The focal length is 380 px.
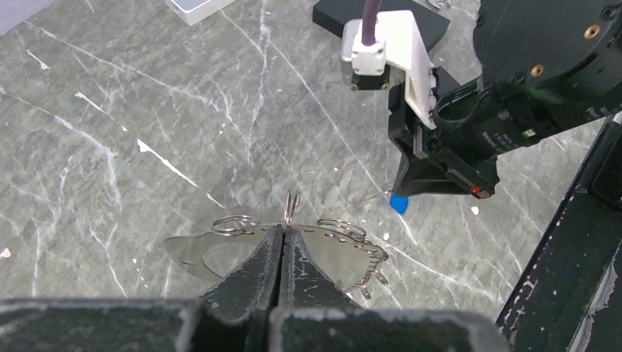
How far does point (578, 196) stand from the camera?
0.431 m

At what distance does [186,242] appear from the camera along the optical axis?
39.2 centimetres

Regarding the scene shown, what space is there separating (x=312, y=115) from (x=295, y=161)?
6.8cm

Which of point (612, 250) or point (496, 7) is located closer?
point (496, 7)

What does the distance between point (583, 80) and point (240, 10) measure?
477 mm

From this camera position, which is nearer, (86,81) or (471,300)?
(471,300)

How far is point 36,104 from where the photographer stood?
46.2 cm

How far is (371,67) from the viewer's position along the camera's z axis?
230 mm

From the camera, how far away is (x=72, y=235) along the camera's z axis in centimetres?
39.0

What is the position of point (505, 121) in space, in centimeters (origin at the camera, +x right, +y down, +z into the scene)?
(12.1, -3.4, 24.0)

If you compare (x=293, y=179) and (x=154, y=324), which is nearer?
(x=154, y=324)

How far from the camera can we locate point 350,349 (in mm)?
31

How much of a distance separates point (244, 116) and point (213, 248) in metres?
0.167

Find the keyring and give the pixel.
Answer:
[235, 225]

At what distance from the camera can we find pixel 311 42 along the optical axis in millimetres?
522

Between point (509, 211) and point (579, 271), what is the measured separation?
0.089 m

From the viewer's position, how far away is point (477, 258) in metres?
0.396

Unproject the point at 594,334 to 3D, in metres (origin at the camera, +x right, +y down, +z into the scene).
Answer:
(0.274, 0.153, 0.363)
